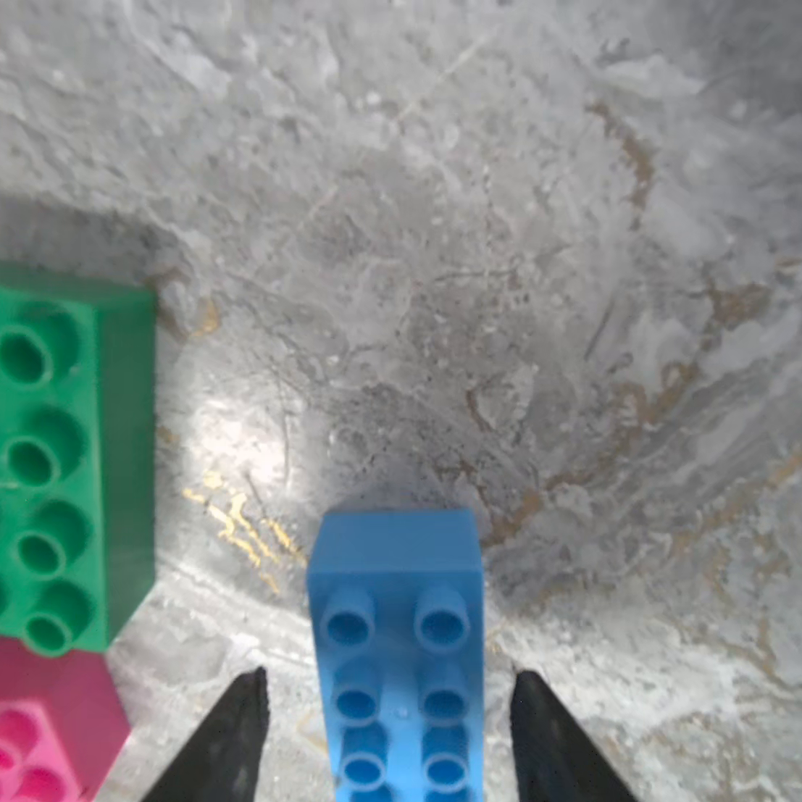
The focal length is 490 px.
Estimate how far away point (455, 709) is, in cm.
8.7
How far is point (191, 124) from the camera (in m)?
0.082
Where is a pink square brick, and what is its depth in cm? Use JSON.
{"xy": [17, 729], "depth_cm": 10.1}
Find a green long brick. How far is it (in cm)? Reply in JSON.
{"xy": [17, 452], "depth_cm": 7.9}
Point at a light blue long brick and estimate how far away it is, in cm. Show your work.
Location: (398, 721)
Edge pixels: (320, 682), (482, 678)
Apparent size = sqrt((482 - 320)^2 + (682 - 678)^2) = 162 px
Actual size ≈ 2.9 cm
Depth = focal length * actual size / apparent size = 490 * 2.9 / 162 = 8.8 cm
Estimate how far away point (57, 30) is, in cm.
7.8
